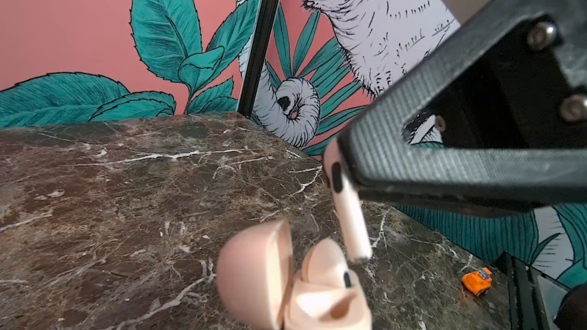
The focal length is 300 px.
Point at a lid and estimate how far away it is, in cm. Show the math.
Position in the image: (257, 256)
Endpoints: (216, 272), (291, 276)
Size in the image = √((291 - 216)² + (276 - 272)²) = 75 px
Physical size ≈ 1.9 cm
Distance = focal length × physical size / size in the image = 300 × 1.9 / 75 = 7.6 cm
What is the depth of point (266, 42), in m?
0.809
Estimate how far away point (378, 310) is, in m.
0.370
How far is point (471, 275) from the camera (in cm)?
46.7
